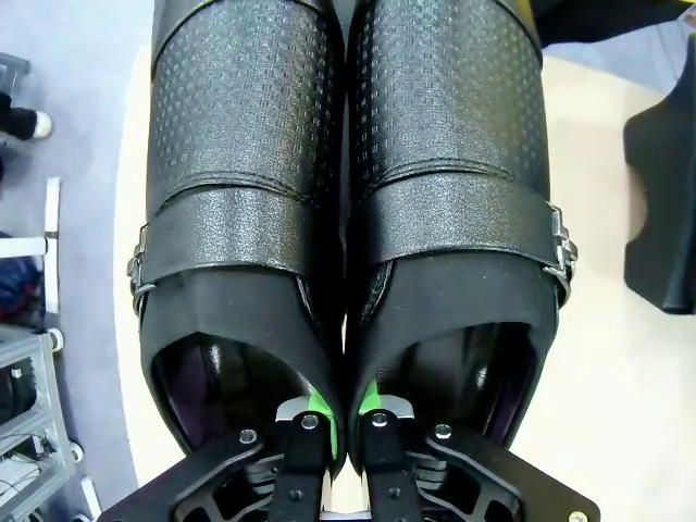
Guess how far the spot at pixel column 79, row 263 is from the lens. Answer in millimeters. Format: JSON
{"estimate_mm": 1245}
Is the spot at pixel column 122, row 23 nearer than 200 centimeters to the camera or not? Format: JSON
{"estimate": true}
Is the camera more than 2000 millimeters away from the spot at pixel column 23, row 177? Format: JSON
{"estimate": false}
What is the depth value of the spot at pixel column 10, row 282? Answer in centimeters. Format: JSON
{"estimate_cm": 109}
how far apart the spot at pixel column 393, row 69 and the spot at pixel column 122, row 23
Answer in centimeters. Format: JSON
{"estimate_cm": 168}
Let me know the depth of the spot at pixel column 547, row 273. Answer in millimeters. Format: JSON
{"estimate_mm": 106}
